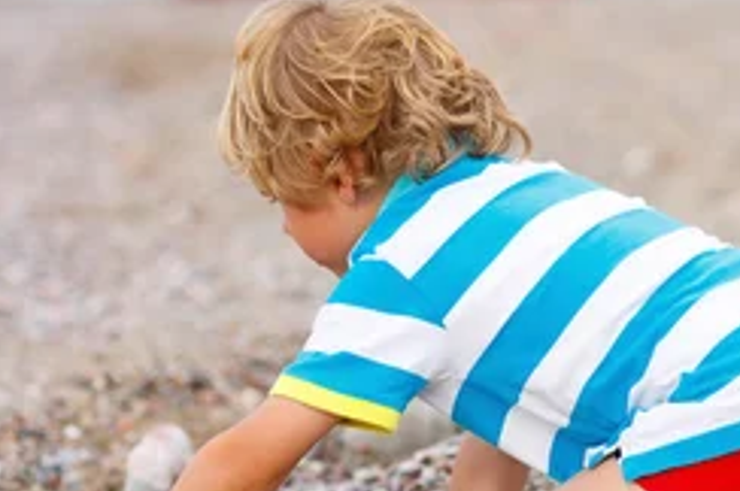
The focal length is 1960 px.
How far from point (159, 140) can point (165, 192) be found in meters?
1.28

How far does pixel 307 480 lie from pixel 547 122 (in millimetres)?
4452

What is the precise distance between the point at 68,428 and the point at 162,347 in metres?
0.55

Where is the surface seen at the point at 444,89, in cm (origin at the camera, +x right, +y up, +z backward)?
(10, 22, -281)

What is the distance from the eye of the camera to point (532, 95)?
9.03m

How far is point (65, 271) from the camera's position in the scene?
19.0ft

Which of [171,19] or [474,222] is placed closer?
[474,222]

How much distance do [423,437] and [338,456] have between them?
0.57 ft

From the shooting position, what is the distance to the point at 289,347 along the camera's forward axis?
4.54 meters

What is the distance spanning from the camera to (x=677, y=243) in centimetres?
275

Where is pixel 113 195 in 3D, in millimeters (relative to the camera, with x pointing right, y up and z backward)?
(-946, 186, -7201)

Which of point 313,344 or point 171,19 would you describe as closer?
point 313,344

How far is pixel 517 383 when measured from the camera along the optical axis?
2720 millimetres

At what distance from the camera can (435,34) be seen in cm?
282

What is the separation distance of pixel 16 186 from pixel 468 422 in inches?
193

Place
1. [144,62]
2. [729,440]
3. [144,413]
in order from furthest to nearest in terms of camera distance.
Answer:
[144,62], [144,413], [729,440]

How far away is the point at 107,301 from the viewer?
5.29 metres

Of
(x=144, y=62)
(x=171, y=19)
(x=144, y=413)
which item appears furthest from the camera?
(x=171, y=19)

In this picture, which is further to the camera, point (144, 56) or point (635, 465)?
point (144, 56)

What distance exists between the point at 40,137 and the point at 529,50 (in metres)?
3.35

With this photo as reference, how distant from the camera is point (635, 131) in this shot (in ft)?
26.2

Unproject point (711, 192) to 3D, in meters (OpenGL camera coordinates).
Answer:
(1.14, 0.18, -6.73)

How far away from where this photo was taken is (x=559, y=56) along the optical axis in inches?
422
